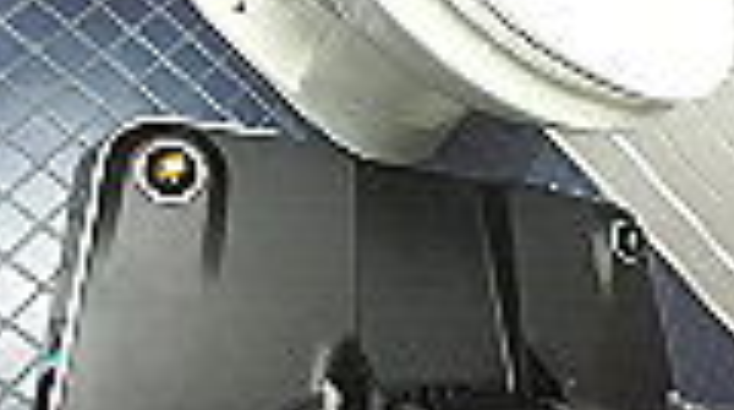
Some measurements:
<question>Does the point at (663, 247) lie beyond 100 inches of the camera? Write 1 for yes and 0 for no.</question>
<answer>0</answer>
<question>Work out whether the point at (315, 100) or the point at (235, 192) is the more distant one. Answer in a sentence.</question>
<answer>Given the point at (315, 100) and the point at (235, 192), the farther one from the lens is the point at (315, 100).</answer>
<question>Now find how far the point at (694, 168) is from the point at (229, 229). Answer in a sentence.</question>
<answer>A string stretched from the point at (229, 229) to the point at (694, 168) would measure 33.1 inches.</answer>
